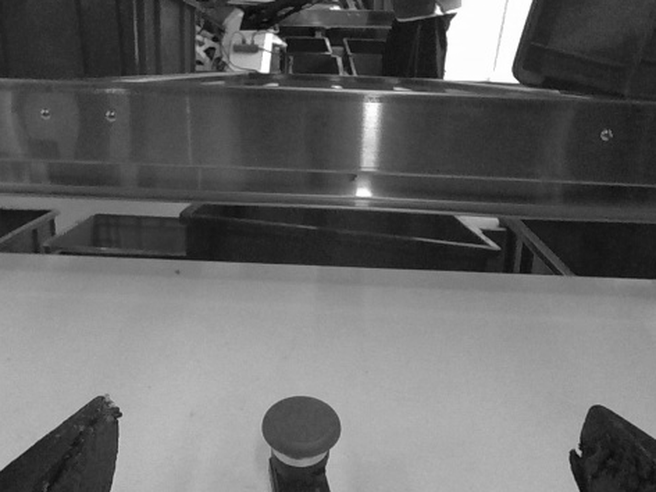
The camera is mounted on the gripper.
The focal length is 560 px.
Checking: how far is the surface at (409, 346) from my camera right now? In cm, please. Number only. 45.4
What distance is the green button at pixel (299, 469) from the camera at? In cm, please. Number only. 26.1
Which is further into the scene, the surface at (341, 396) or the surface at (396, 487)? surface at (341, 396)
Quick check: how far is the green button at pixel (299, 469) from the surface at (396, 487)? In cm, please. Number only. 9.1
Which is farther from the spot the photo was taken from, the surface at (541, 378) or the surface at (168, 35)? surface at (168, 35)
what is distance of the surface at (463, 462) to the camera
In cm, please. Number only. 34.6
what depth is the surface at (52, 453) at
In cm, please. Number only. 7.6
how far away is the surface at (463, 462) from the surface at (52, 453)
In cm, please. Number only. 31.6
